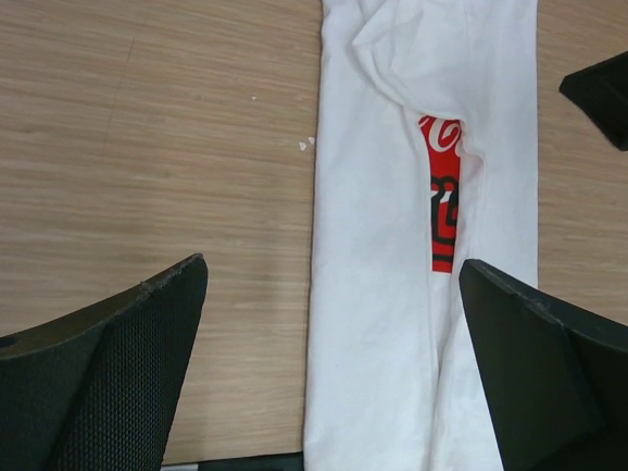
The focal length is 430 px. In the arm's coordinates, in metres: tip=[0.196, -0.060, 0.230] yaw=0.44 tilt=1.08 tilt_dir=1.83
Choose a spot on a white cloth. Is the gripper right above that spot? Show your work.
White cloth: at (428, 32)
Going straight down, the gripper lands at: (253, 280)
Offset right in the image ≈ 0.168 m
Offset up in the image ≈ 0.257 m
Image right, in the arm's axes = (cos(yaw), sin(yaw)) = (cos(0.44), sin(0.44)) = (0.905, 0.426)
Image up, in the arm's axes = (-sin(yaw), cos(yaw)) = (-0.426, 0.905)
Move = offset right · image right + offset up · image up = 0.168 · (0.905, 0.426) + 0.257 · (-0.426, 0.905) = (0.043, 0.304) m
Goal = tip + move = (0.196, -0.060) + (0.043, 0.304) = (0.239, 0.244) m
Distance to move = √(0.043² + 0.304²) = 0.307 m
Lined up (within 0.02 m)? 0.307 ≥ 0.02, so no
